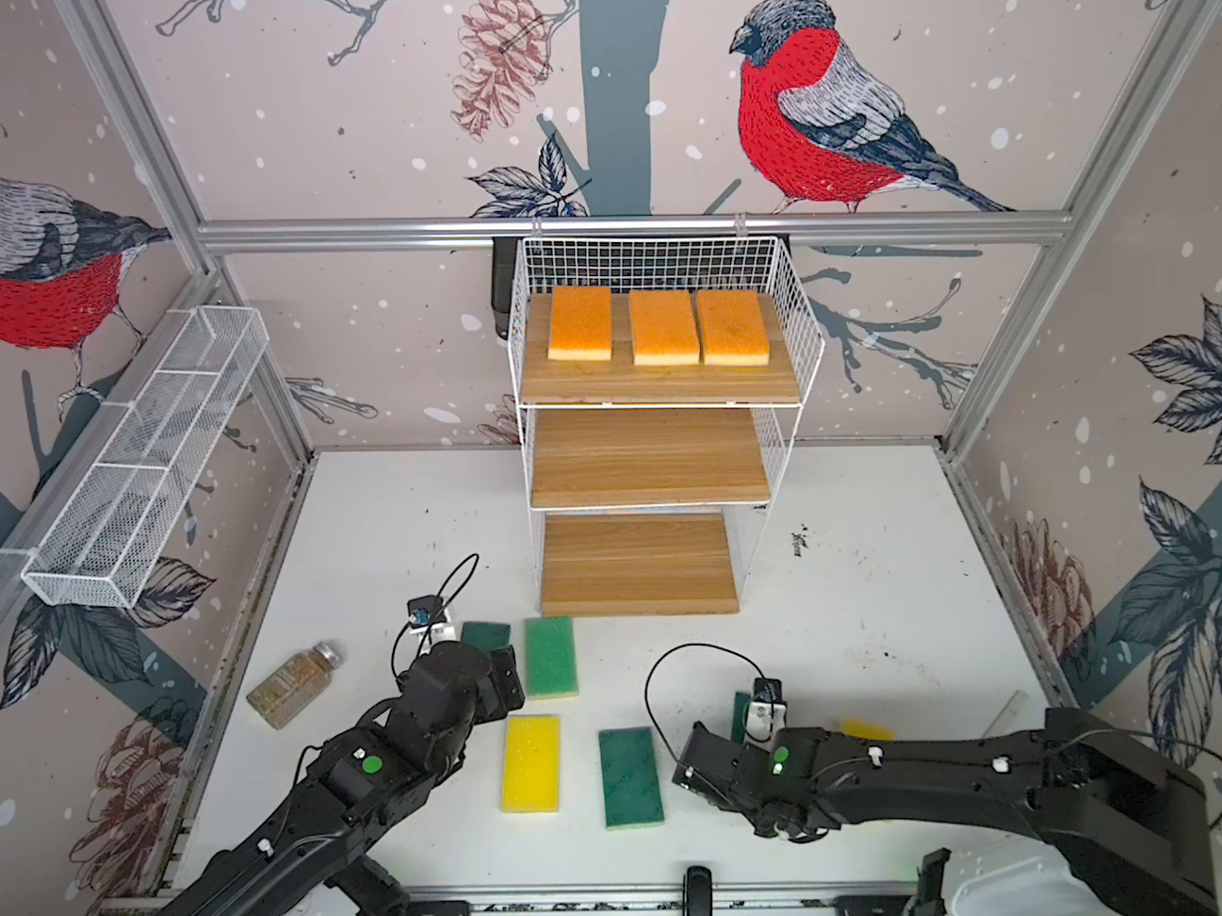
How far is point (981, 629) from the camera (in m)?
1.001
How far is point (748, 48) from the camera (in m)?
0.817
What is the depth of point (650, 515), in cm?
114.5
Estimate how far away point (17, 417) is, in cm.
69.3
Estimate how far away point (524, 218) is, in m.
0.963
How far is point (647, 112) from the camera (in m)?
0.869
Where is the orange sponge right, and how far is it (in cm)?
(733, 331), 74.7 cm
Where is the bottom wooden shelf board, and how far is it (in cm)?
(594, 565), 106.0 cm
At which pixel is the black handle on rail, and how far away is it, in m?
(696, 886), 0.750 m
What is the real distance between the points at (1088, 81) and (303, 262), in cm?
105.5
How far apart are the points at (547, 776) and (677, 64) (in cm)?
88.5
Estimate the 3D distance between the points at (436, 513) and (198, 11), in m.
0.708
